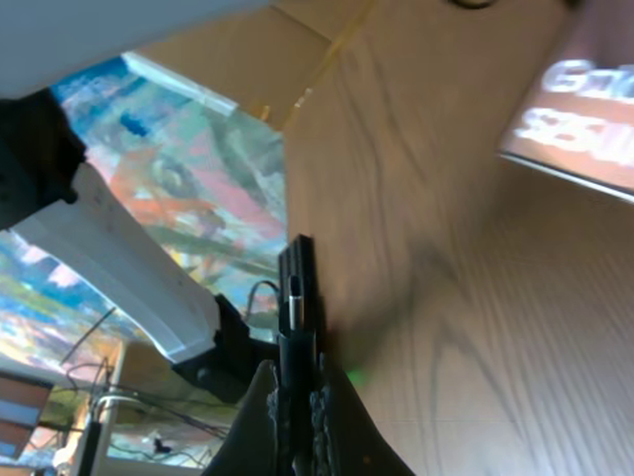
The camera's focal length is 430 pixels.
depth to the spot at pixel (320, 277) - 572 mm
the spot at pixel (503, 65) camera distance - 419 mm
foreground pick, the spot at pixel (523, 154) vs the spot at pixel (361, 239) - the spot at pixel (523, 154)
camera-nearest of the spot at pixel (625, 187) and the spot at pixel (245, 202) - the spot at pixel (625, 187)
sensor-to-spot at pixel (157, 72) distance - 782 mm
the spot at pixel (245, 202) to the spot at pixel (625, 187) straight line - 961 mm
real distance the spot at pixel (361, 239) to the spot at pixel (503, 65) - 232 mm
